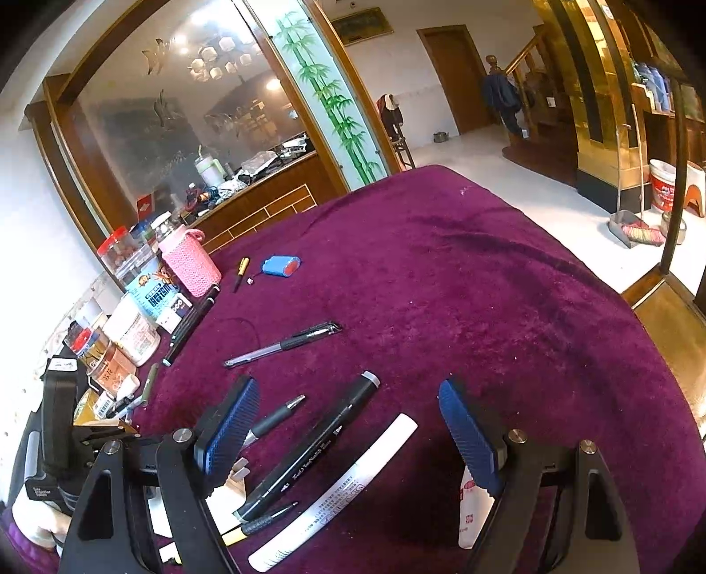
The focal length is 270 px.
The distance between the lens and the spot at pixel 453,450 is 0.130 meters.
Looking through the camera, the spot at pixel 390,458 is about 0.136 meters away.
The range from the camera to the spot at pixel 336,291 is 0.310 meters.
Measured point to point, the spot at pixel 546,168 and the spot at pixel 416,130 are 2.467 meters apart.
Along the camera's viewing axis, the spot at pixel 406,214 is 0.392 meters out.
